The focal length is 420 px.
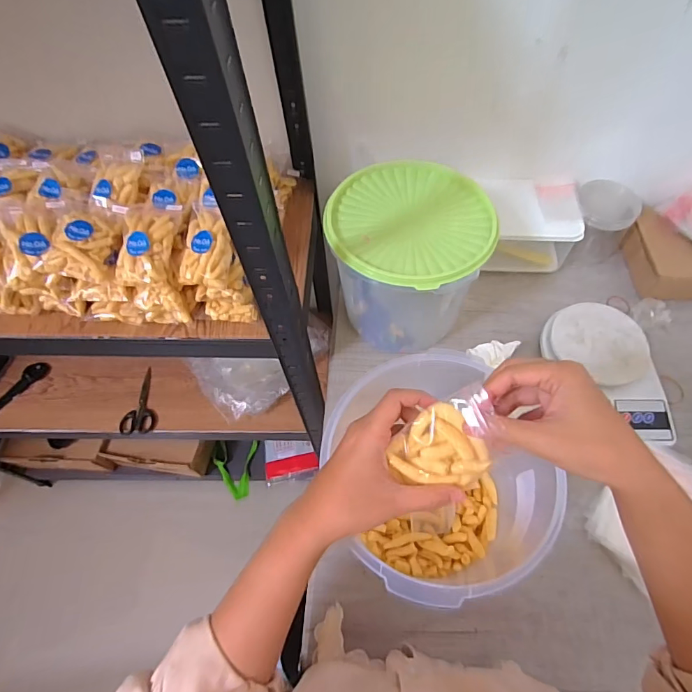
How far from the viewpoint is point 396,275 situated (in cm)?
47.5

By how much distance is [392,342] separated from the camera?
25.15 inches

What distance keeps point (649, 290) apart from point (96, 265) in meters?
0.789

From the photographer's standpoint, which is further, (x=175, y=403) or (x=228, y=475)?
(x=228, y=475)

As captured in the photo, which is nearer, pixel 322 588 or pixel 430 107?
pixel 322 588

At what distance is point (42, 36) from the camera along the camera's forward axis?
2.768 feet

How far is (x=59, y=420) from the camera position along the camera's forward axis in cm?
92.5

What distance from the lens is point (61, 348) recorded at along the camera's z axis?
964mm

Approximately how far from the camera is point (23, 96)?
0.877 metres

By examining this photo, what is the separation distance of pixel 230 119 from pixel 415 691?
41.1cm

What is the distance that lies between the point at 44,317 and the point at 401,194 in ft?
1.636

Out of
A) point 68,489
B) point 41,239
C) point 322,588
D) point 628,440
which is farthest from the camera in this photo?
point 68,489

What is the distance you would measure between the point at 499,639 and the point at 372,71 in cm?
71.5

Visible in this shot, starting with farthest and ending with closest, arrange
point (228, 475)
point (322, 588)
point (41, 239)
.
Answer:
point (228, 475) → point (41, 239) → point (322, 588)

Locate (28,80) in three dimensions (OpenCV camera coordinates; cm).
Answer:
(-61.3, -51.5, 87.3)

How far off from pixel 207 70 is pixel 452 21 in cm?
42.4

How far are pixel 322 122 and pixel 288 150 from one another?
0.218 ft

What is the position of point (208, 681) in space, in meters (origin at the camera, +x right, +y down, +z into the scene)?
(-0.086, 0.212, 0.267)

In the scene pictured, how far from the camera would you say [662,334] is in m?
0.636

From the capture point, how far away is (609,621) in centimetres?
43.9

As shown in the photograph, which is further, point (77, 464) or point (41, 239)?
point (77, 464)

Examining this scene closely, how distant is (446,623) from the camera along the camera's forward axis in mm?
443

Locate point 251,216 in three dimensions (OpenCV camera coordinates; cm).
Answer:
(-8.0, -11.0, 36.9)
